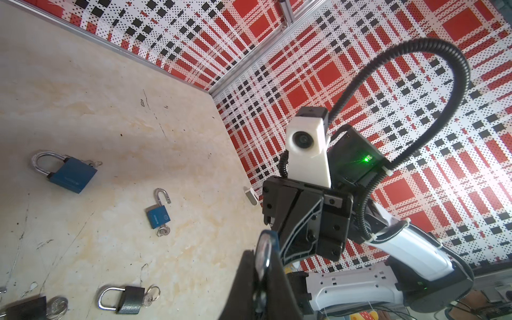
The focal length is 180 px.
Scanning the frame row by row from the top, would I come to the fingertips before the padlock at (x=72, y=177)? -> no
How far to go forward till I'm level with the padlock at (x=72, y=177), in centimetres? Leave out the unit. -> 17.7
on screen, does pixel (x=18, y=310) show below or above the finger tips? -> below
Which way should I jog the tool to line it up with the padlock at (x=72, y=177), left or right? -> left
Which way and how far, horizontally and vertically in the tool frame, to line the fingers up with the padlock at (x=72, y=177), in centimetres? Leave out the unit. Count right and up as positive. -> [-28.5, -6.0]
